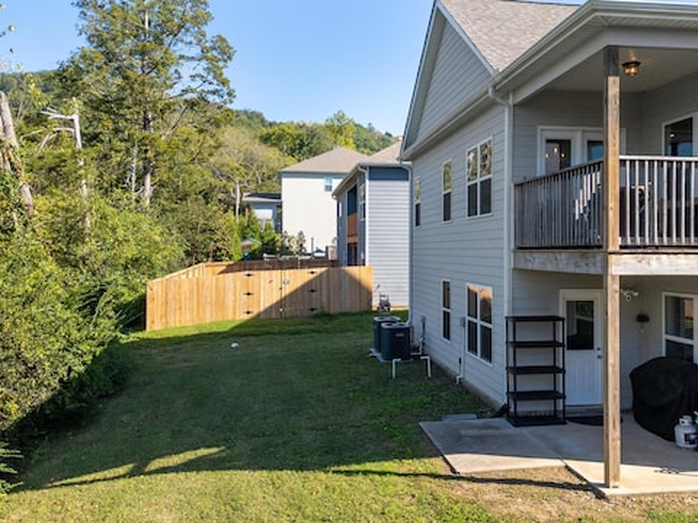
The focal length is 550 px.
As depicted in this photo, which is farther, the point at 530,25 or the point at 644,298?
the point at 530,25

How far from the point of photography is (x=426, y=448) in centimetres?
735

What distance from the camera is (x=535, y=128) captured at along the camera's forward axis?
337 inches

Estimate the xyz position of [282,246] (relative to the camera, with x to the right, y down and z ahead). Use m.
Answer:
(-4.69, -1.09, 39.52)

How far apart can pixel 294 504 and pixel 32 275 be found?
6246mm

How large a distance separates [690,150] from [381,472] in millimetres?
6190

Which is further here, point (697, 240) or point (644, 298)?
point (644, 298)

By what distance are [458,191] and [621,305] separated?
4.05 meters

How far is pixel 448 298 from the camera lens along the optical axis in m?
12.3

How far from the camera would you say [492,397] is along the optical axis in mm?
9251

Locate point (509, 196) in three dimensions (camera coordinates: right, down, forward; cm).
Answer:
(257, -103, 862)

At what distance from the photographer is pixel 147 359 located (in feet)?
48.2

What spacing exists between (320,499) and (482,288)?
17.4ft

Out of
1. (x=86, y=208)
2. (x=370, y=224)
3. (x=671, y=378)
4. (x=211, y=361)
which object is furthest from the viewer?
(x=370, y=224)

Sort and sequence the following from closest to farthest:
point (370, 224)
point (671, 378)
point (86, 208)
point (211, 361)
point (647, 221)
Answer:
point (647, 221) < point (671, 378) < point (211, 361) < point (86, 208) < point (370, 224)

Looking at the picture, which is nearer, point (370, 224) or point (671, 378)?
point (671, 378)

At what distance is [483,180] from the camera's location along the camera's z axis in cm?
982

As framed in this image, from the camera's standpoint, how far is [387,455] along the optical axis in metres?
7.15

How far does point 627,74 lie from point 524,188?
207cm

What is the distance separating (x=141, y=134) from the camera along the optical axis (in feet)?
93.8

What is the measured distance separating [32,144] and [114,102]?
1101cm

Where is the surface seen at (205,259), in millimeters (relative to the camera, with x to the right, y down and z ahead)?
(-8770, -131, 34269)

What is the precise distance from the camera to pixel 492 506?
5566 millimetres
